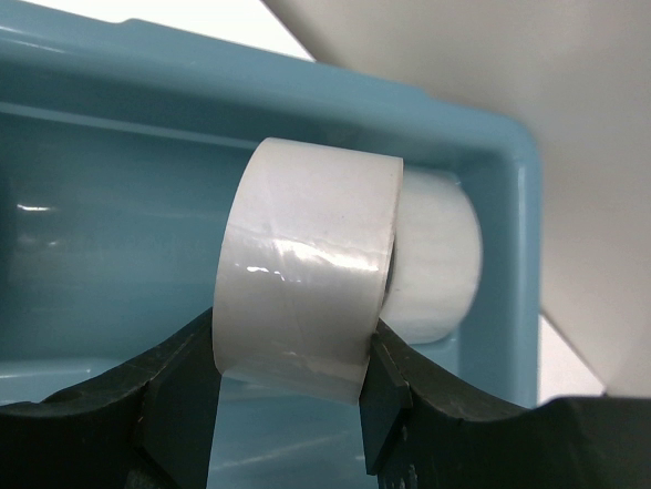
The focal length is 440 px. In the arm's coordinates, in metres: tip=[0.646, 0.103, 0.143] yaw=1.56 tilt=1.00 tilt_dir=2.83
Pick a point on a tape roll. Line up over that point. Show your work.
Tape roll: pixel (305, 252)
Where the gripper would land: (289, 318)
Gap right in the image ≈ -0.008 m, ignoring height (the point only appears right of the landing spot because of the viewpoint)
Gap up in the image ≈ 0.020 m
Image right, in the arm's axes = (cos(yaw), sin(yaw)) = (cos(1.56), sin(1.56)) = (0.011, 1.000)
Image up, in the arm's axes = (-sin(yaw), cos(yaw)) = (-1.000, 0.011)
Move = gap right * image right + gap up * image up = -0.008 * (0.011, 1.000) + 0.020 * (-1.000, 0.011) = (-0.020, -0.008) m
Goal = tip + move = (0.646, 0.103) + (-0.020, -0.008) = (0.626, 0.095) m
Length of the move = sqrt((-0.020)^2 + (-0.008)^2) = 0.022 m
Lined up already (within 0.02 m)? 0.022 >= 0.02, so no
